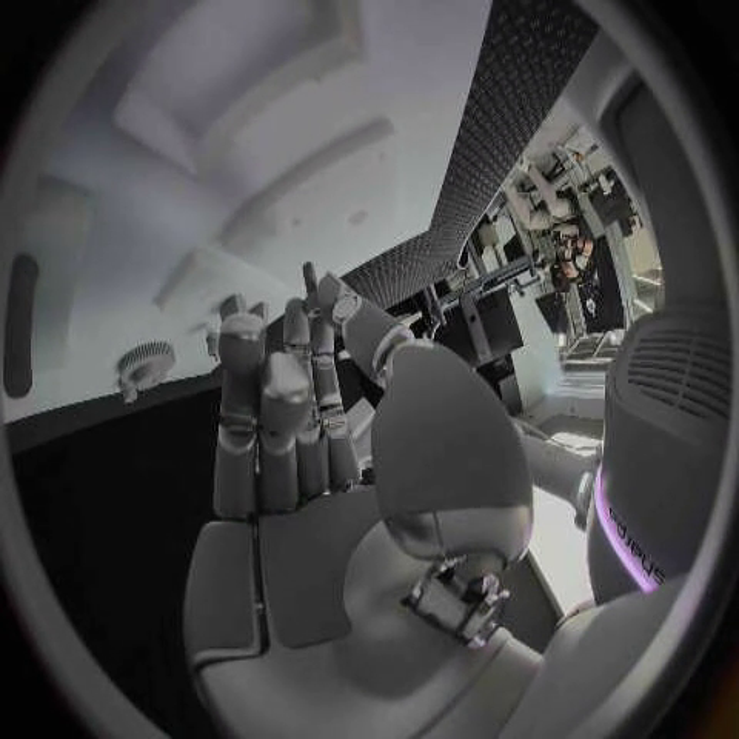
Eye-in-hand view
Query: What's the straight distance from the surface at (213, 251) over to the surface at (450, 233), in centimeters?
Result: approximately 30.1 cm
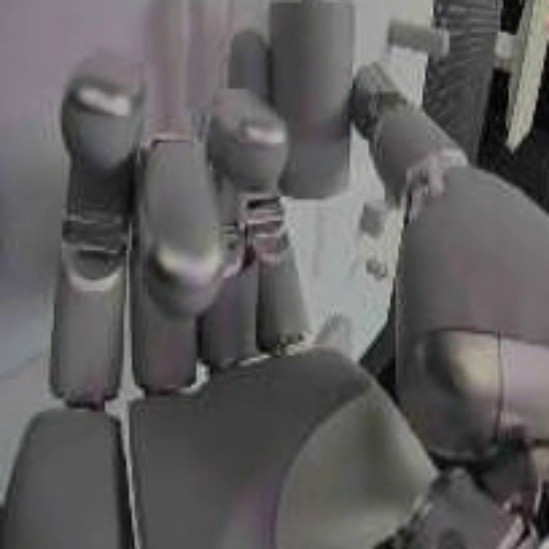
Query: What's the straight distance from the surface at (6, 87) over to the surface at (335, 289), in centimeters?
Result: approximately 26.1 cm
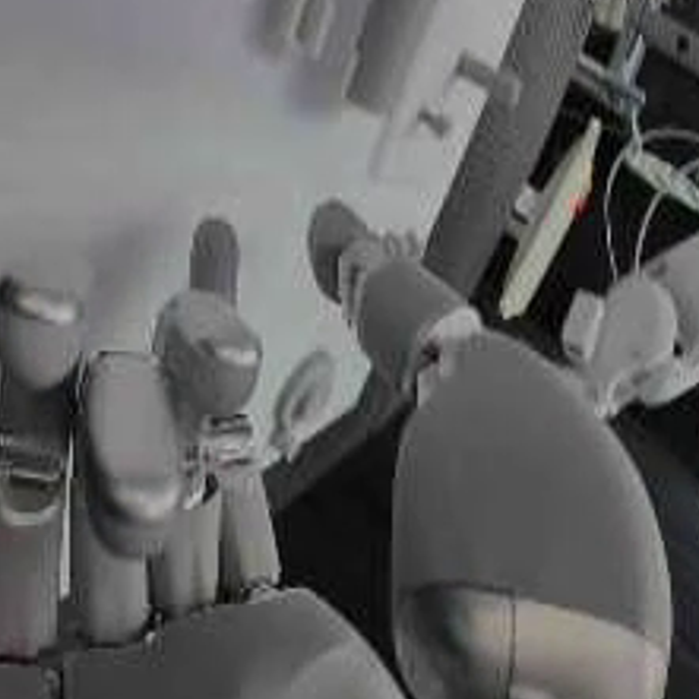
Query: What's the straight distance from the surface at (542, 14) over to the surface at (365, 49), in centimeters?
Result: approximately 34.2 cm
